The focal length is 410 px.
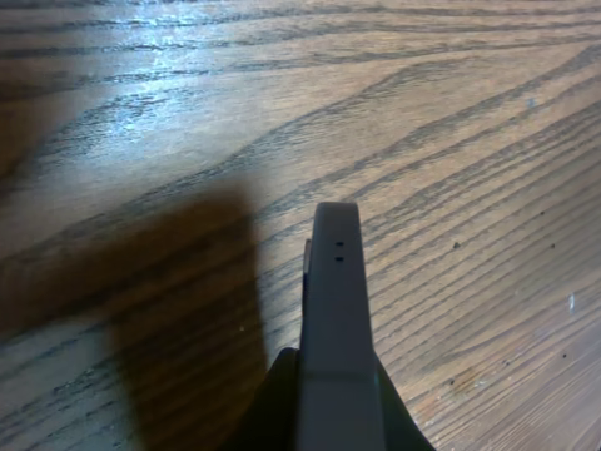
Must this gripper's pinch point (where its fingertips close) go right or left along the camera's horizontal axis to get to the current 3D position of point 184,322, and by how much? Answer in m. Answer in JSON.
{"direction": "left", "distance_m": 0.032}

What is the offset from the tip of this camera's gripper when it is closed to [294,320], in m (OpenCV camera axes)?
(-0.004, -0.005, 0.029)

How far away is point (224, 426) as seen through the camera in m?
0.123

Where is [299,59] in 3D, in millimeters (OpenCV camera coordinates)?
(0, -41, 100)

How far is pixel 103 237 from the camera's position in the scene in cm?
9.0

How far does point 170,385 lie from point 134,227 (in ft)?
0.148

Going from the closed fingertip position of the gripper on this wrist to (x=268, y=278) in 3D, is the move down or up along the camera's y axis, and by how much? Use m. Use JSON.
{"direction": "up", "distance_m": 0.019}

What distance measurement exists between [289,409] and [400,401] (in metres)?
0.020

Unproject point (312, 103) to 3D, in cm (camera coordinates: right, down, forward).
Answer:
(0.3, -3.1, 10.5)

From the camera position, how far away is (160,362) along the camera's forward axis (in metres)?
0.106

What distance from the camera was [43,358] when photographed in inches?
3.57

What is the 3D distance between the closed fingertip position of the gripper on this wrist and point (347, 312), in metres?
0.022

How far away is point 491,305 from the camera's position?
0.180 meters

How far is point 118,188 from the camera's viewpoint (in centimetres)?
8.8

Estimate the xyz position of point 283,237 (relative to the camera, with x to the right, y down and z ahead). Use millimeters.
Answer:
(-5, 3, 113)

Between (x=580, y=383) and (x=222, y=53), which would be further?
(x=580, y=383)

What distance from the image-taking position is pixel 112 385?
101mm

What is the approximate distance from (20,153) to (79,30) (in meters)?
0.025

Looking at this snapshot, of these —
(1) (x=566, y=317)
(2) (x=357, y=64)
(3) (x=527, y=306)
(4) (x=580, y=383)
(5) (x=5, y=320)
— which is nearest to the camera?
(5) (x=5, y=320)

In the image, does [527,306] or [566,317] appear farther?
[566,317]

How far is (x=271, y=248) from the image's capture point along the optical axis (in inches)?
4.41

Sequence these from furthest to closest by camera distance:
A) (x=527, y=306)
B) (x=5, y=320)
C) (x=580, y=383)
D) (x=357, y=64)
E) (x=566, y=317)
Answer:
1. (x=580, y=383)
2. (x=566, y=317)
3. (x=527, y=306)
4. (x=357, y=64)
5. (x=5, y=320)

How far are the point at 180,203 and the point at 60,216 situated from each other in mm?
24

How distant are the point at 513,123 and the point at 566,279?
0.113 m

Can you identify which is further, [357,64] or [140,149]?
[357,64]

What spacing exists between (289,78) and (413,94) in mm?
42

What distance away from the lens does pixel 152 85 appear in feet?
0.280
